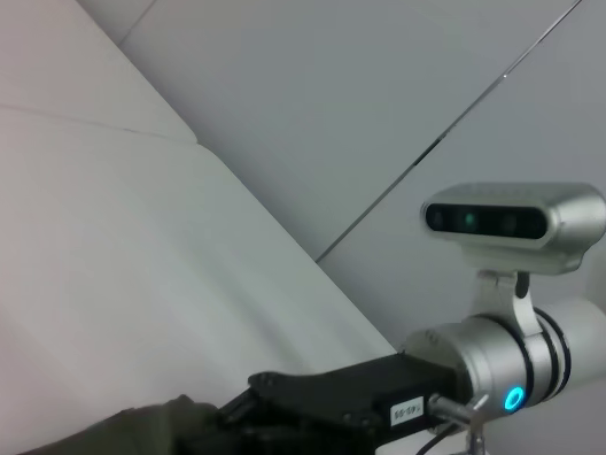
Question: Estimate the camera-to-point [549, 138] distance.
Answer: 790 mm

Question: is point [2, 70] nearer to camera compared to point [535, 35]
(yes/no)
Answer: Yes

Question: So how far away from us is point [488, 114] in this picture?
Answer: 808 mm

